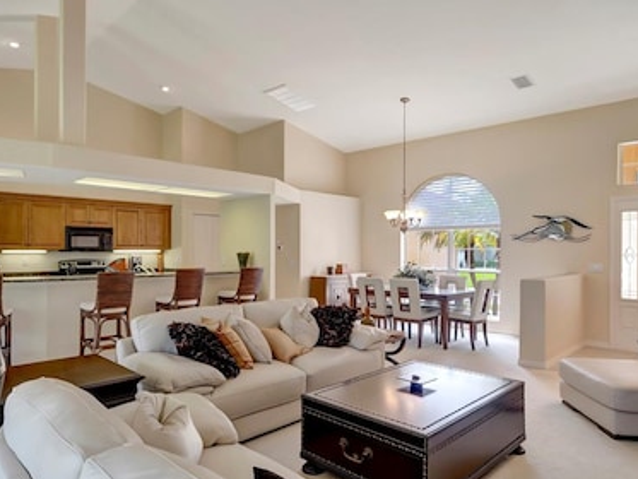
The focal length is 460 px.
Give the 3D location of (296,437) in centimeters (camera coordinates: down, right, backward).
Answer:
(140, -17, -319)

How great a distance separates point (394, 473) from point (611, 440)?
6.37 ft

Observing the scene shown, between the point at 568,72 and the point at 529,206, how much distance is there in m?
2.08

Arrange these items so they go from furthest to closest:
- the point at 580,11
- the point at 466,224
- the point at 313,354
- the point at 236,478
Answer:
the point at 466,224, the point at 580,11, the point at 313,354, the point at 236,478

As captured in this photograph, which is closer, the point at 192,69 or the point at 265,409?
the point at 265,409

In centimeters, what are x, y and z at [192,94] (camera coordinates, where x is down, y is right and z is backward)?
(-231, -206, -731)

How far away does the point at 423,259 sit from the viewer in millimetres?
8468

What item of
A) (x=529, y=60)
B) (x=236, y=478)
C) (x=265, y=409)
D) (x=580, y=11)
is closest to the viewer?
(x=236, y=478)

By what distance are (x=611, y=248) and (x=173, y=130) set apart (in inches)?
277

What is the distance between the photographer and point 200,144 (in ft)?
26.9

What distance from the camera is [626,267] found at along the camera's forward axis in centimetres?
638

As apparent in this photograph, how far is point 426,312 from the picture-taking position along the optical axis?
6.29 m

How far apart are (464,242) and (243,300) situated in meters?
3.99

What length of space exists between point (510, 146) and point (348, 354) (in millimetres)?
5004

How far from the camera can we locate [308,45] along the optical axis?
548 centimetres

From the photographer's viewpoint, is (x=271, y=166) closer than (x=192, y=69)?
No

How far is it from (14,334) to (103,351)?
3.10 feet

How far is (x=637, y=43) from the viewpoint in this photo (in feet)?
16.5

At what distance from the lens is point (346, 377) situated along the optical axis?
3.82m

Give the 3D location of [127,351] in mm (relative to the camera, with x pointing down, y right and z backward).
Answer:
(822, -1408, -3229)

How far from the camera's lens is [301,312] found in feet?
13.6

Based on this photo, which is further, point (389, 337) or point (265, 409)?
point (389, 337)

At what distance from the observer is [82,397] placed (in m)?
1.38
